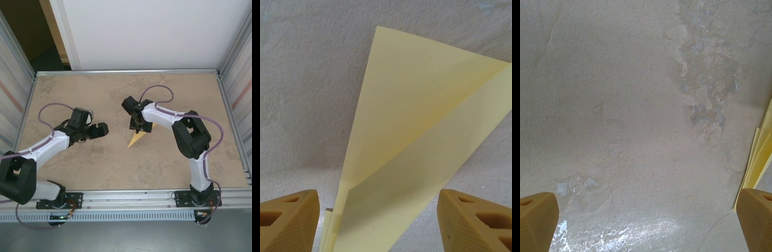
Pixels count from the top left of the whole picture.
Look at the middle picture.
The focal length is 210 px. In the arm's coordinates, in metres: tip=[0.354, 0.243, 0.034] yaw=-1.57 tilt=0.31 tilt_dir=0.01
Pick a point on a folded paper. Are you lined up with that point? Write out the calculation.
Folded paper: at (420, 131)
Where the gripper would land: (379, 193)
Offset right in the image ~ 0.021 m
Offset up in the image ~ 0.028 m
Image right, in the arm's axes = (cos(yaw), sin(yaw)) = (cos(-1.57), sin(-1.57)) = (0.001, -1.000)
Image up, in the arm's axes = (-sin(yaw), cos(yaw)) = (1.000, 0.001)
Move = offset right * image right + offset up * image up = 0.021 * (0.001, -1.000) + 0.028 * (1.000, 0.001) = (0.028, -0.021) m
Goal = tip + move = (0.354, 0.243) + (0.028, -0.021) = (0.382, 0.222) m
Length of the move = sqrt(0.028**2 + (-0.021)**2) = 0.035 m
Lined up (within 0.02 m)? 0.035 >= 0.02, so no
